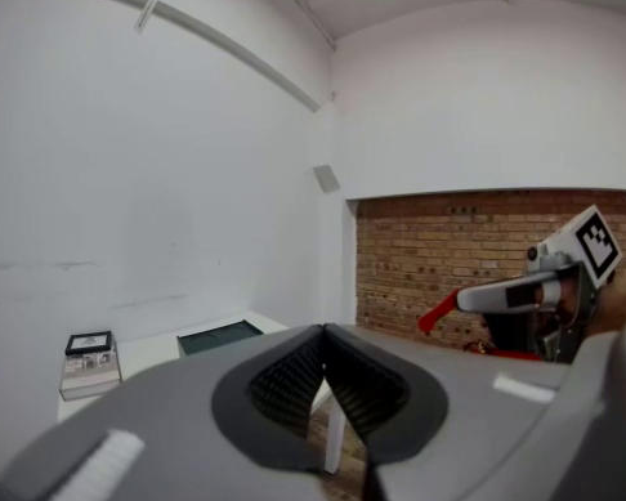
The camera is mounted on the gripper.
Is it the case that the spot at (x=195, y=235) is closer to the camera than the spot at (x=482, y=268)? yes
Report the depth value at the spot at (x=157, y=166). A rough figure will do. Roughly 22 inches.
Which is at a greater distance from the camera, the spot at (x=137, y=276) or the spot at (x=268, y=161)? The spot at (x=268, y=161) is the farther one.
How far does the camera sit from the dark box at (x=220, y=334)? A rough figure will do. Maybe 22 inches.
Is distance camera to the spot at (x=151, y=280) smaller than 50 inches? yes
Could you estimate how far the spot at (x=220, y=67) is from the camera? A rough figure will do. Looks like 26 inches.
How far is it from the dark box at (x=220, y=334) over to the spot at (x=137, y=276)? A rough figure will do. They're about 14 inches apart.
